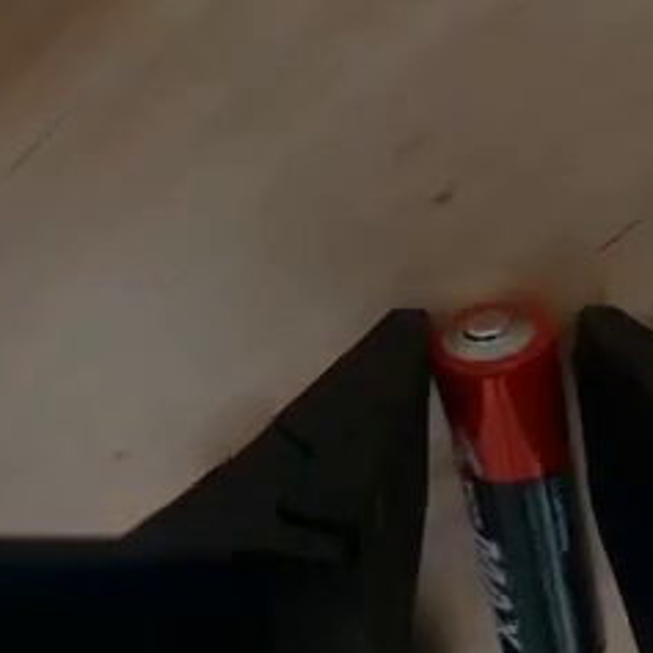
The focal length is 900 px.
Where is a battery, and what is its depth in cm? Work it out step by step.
Pixel: (513, 491)
Edges: (467, 501), (573, 486)
Size in the image = sqrt((573 - 467)**2 + (501 - 486)**2) = 107 px
Real size ~ 1.2 cm
Distance from the camera = focal length * real size / size in the image = 900 * 1.2 / 107 = 10.1 cm
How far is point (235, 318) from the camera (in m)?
0.101
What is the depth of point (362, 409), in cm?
7.7
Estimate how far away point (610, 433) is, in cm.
9.1
